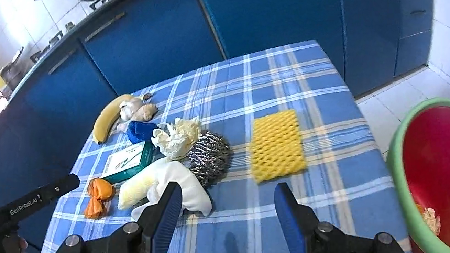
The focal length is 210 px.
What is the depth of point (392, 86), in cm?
88.8
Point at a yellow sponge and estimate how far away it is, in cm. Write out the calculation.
Location: (277, 153)
Edges: (251, 150), (301, 140)
Size in pixels = sqrt((301 - 251)^2 + (150 - 140)^2) = 51 px
True size: about 5.6 cm
Depth = focal length * true size / size in pixels = 210 * 5.6 / 51 = 23.1 cm
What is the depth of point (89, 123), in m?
0.68
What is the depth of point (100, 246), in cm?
6.5
